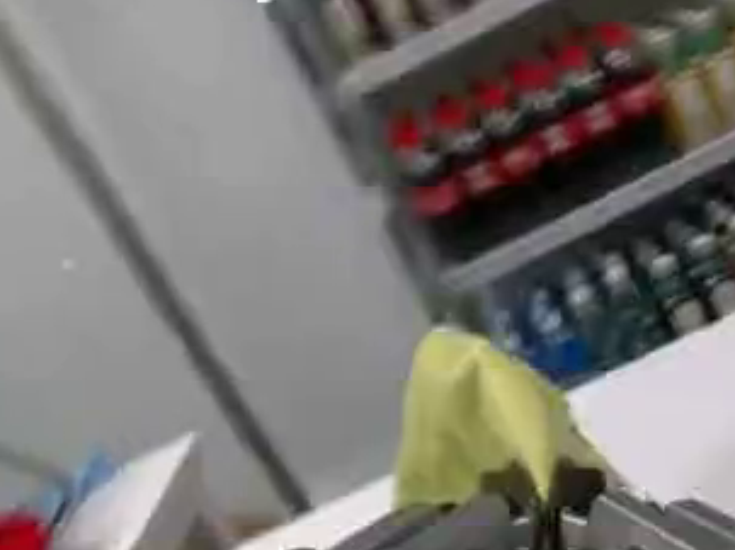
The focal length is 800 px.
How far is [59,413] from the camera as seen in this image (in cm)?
207.4

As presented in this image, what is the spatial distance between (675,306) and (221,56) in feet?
3.605

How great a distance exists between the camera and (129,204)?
1929mm

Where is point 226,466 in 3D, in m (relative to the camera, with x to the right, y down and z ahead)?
(-0.344, 0.483, 2.088)

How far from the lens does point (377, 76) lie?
125.5 cm

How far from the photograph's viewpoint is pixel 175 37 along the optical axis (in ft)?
5.907

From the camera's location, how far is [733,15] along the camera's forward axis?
3.952 ft

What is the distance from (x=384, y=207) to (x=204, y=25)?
31.96 inches

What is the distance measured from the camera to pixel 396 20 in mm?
1252

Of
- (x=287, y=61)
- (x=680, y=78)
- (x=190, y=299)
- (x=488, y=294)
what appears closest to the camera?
(x=680, y=78)

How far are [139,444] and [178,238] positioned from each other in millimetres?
541

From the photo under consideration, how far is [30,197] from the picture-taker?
6.340 ft

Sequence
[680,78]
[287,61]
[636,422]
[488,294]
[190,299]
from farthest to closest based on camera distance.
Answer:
[190,299] → [287,61] → [488,294] → [680,78] → [636,422]

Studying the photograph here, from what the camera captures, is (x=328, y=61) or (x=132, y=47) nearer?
(x=328, y=61)

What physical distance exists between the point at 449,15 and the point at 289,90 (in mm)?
622

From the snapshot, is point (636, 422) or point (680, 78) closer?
point (636, 422)

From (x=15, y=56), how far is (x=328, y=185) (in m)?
0.709

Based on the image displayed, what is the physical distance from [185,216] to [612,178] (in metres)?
1.032

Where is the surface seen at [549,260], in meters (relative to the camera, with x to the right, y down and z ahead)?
(0.349, -0.028, 1.497)

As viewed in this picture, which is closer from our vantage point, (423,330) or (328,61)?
(328,61)

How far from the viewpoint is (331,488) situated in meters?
2.101

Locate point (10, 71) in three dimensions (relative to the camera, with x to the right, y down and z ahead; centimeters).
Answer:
(-75.2, -43.7, 185.4)

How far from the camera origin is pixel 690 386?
0.536 meters
